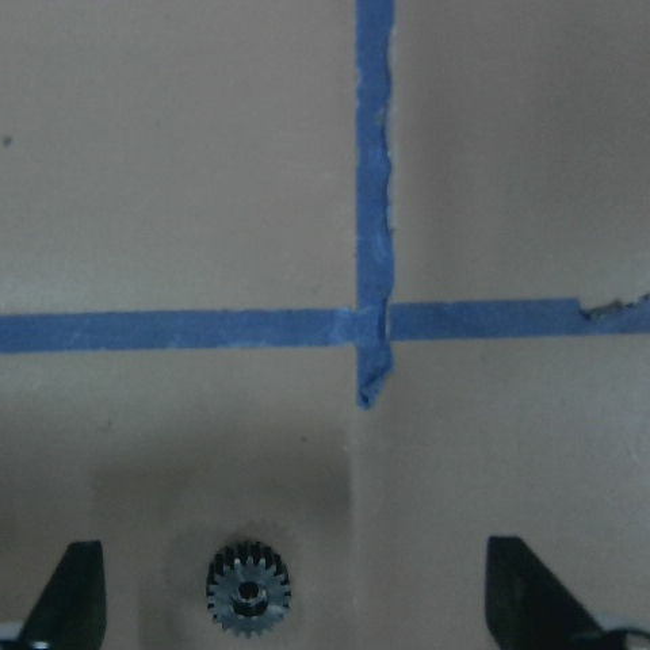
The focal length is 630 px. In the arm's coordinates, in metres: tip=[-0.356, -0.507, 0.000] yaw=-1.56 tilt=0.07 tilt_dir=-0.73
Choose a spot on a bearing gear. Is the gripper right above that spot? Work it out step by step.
Bearing gear: at (248, 592)
Spot straight below the gripper: (286, 538)
Gap right in the picture ≈ -0.011 m
Gap up in the picture ≈ -0.012 m
Picture right, in the arm's axes = (cos(yaw), sin(yaw)) = (cos(-1.56), sin(-1.56)) = (0.011, -1.000)
Picture up, in the arm's axes = (-sin(yaw), cos(yaw)) = (1.000, 0.011)
Move = gap right · picture right + gap up · picture up = -0.011 · (0.011, -1.000) + (-0.012) · (1.000, 0.011) = (-0.012, 0.011) m
Goal = tip + move = (-0.356, -0.507) + (-0.012, 0.011) = (-0.368, -0.496) m
Length of the move = √((-0.012)² + 0.011²) = 0.016 m
Lined up (within 0.02 m)? 0.016 < 0.02, so yes
